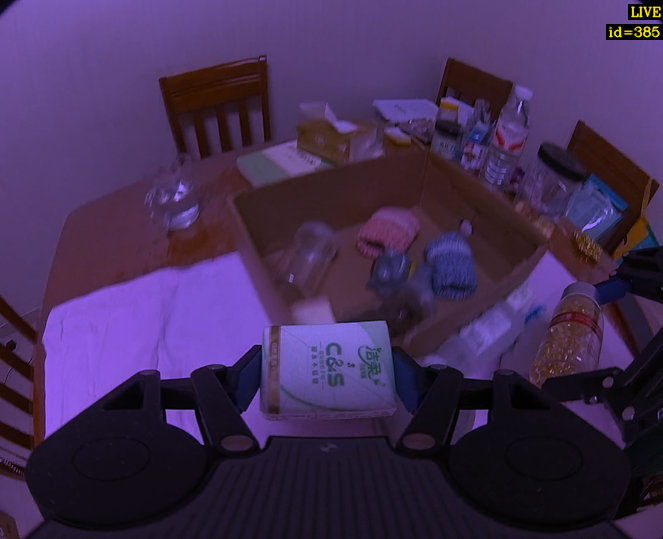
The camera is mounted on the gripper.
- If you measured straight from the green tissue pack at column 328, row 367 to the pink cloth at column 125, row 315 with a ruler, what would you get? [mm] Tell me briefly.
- Looks like 314 millimeters.
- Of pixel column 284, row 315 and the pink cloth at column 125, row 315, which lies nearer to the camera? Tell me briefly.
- Pixel column 284, row 315, I think.
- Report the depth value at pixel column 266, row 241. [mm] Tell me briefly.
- About 372 millimeters from the camera.
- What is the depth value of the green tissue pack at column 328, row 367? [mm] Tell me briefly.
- Close to 134 millimeters.
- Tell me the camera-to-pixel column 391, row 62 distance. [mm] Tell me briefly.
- Its depth is about 1097 millimeters.
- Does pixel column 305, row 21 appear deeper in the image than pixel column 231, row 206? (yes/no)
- yes
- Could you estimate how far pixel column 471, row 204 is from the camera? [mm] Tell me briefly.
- 366 millimeters.
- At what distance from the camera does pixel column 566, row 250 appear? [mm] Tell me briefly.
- Close to 427 millimeters.
